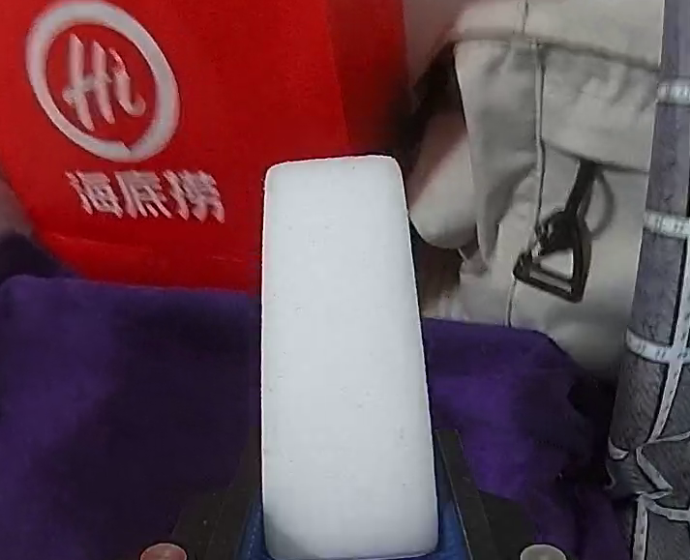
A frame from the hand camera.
measured distance the surface at (47,315) to the surface at (109,87): 0.15 m
straight-line distance the surface at (26,459) to the surface at (159,226): 0.15 m
the surface at (109,87) depth: 0.25 m
the surface at (159,226) range from camera: 0.31 m
